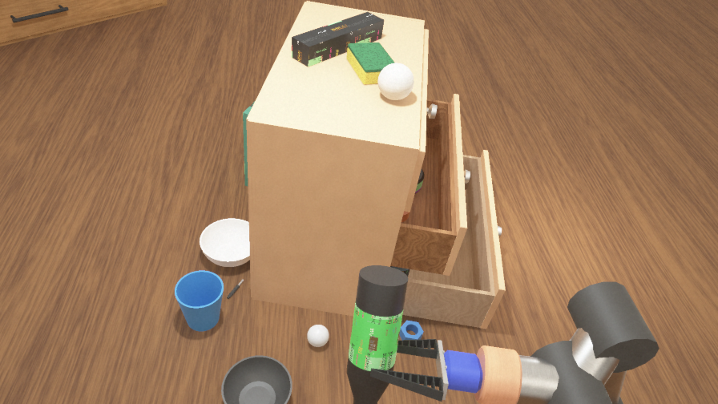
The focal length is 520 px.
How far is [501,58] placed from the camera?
1955 mm

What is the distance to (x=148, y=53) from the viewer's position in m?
1.665

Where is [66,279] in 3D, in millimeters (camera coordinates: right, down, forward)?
(-558, 148, 1004)

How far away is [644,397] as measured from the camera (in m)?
0.969

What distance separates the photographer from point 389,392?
2.997 ft

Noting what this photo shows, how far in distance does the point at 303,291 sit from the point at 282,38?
115.8cm

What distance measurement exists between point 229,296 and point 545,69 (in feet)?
4.826

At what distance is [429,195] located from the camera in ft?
3.577

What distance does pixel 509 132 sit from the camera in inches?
62.24

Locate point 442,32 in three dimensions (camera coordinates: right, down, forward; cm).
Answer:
(32.9, -66.5, 206.1)

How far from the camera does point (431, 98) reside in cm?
167.5

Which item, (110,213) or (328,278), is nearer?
(328,278)

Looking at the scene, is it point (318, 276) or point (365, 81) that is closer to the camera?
point (365, 81)

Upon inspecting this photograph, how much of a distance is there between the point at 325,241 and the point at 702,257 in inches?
38.15

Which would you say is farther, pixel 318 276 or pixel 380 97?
pixel 318 276

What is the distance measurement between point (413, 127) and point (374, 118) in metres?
0.060

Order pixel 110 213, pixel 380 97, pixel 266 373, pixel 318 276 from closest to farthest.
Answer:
pixel 380 97
pixel 266 373
pixel 318 276
pixel 110 213

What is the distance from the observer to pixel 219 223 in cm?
110.1

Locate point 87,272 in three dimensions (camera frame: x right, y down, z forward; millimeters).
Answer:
(-528, 136, 1022)

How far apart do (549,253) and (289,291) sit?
617 mm

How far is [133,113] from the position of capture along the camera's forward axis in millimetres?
1420

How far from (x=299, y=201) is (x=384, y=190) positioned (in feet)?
0.457

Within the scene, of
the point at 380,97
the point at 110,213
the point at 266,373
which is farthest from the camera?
the point at 110,213
